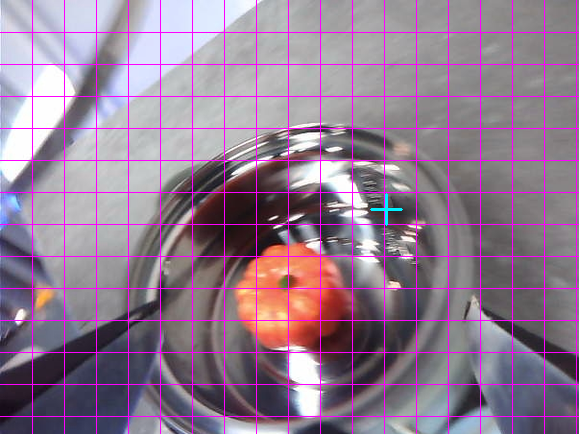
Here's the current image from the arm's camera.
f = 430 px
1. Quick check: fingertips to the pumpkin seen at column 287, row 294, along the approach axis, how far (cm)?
15.0 centimetres
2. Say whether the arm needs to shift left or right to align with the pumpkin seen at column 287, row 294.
left
